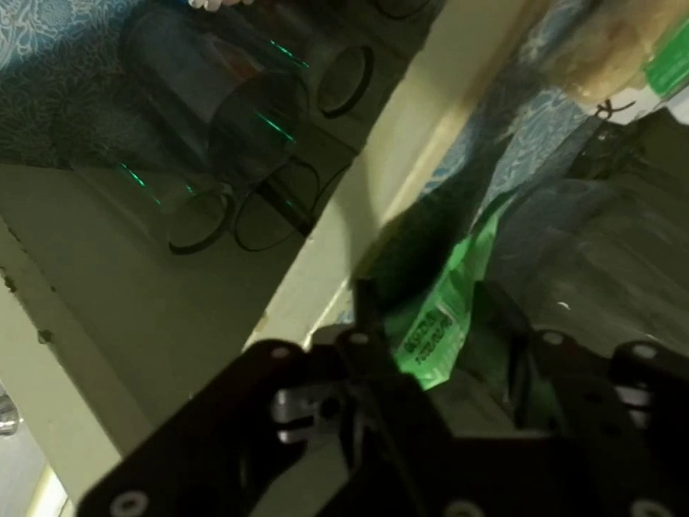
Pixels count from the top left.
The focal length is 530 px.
### Which is the more distant of pixel <348, 222> and pixel <205, 431>?
pixel <348, 222>

### From this vantage point, how far off is pixel <464, 288>? Report lengths in cm.
17.4

### Pixel <633, 63> is how far from the camera? Report lengths in cm.
16.9

### Compute the depth of pixel <588, 248> in camera coordinates. Report lengths in cm.
25.6

### What is the distance between the camera and pixel <586, 54>? Report lengths in cm.
16.7

### How far does the camera sit from pixel <540, 301>? Report lengths in cm.
27.4

### How distant is pixel <464, 288> from pixel <633, 63>? Report lengths in cm.
8.8

